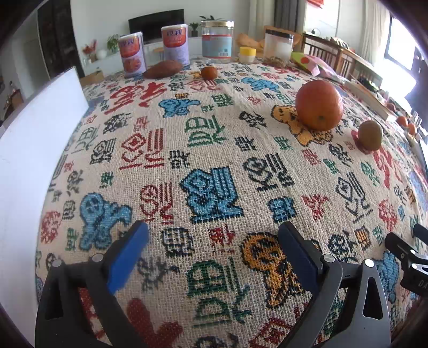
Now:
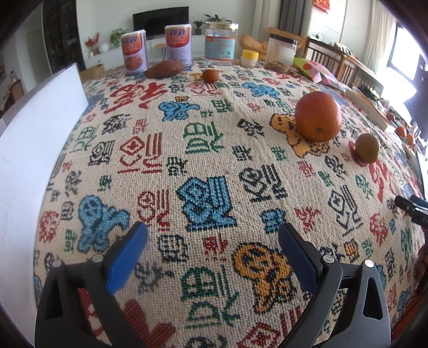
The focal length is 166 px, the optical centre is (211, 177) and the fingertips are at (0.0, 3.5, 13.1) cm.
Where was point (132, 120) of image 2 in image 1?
[133, 118]
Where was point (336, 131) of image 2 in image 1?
[338, 118]
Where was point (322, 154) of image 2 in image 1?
[326, 142]
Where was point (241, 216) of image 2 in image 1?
[247, 206]
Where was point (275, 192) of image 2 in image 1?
[281, 180]
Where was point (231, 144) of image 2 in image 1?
[233, 136]
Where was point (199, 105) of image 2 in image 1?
[200, 100]
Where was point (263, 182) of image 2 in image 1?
[268, 171]
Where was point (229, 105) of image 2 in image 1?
[230, 99]
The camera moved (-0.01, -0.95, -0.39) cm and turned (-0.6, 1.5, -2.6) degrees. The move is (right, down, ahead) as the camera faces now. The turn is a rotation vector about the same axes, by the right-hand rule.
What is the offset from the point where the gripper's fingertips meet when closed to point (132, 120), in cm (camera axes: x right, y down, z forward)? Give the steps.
In image 1: (133, 118)
Lens distortion: too large to triangulate
Depth by eye ≈ 20.2 cm
Right of the camera ≈ -11.0 cm
Down from the camera ≈ -8.0 cm
From the fingertips = (right, down, depth) - fingertips = (-11.0, -8.0, 20.2) - (0.0, 3.5, 13.1) = (-11.0, -11.5, 7.1) cm
If I closed now, would that point be between the fingertips? no
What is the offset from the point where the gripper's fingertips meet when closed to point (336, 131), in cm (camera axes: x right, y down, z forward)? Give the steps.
In image 1: (338, 118)
Lens distortion: too large to triangulate
Depth by eye ≈ 15.4 cm
Right of the camera ≈ 15.3 cm
Down from the camera ≈ -5.6 cm
From the fingertips = (right, down, depth) - fingertips = (15.3, -5.6, 15.4) - (0.0, 3.5, 13.1) = (15.3, -9.1, 2.3) cm
If I closed now, would that point be between the fingertips? no
